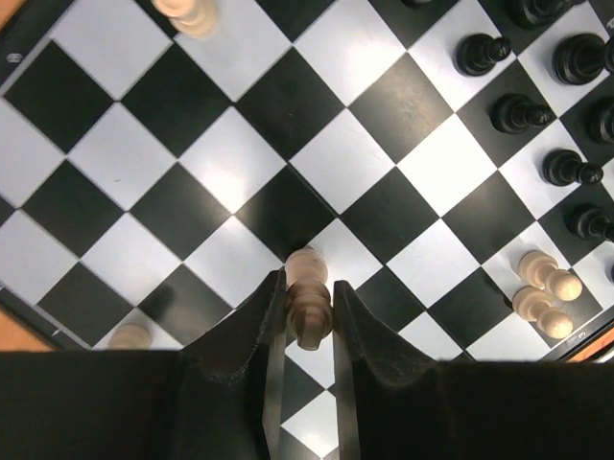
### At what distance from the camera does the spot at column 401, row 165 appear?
Looks like 17.4 cm.

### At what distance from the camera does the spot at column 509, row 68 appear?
Looks like 16.5 cm.

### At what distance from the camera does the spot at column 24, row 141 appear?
Looks like 16.6 cm.

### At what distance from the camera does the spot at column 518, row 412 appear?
Looks like 3.1 cm.

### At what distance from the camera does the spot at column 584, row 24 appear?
Looks like 16.1 cm.

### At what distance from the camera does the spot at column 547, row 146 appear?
Looks like 17.4 cm.

